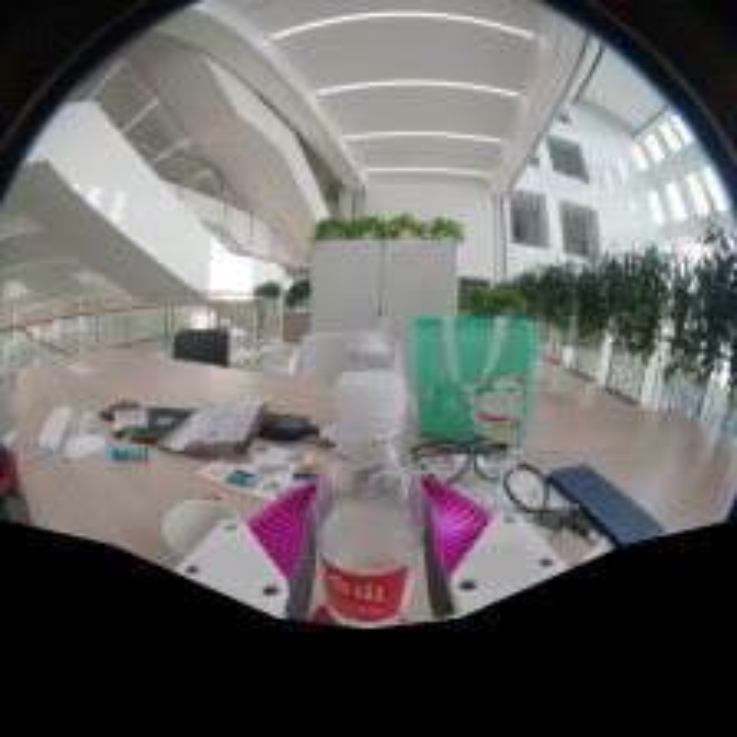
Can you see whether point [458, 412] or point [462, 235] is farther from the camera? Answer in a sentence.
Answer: Of point [458, 412] and point [462, 235], the one farther from the camera is point [462, 235].
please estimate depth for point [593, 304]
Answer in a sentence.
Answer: The distance from the camera to point [593, 304] is 240 centimeters.
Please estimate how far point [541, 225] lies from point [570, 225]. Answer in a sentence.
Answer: Between point [541, 225] and point [570, 225], the distance is 77 centimeters.
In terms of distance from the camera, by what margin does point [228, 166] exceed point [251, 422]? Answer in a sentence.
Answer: The difference in camera distance, point [228, 166] minus point [251, 422], is 285 centimeters.
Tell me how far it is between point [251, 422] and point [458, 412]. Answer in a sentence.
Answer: Taking depth into account, point [251, 422] and point [458, 412] are 41 centimeters apart.
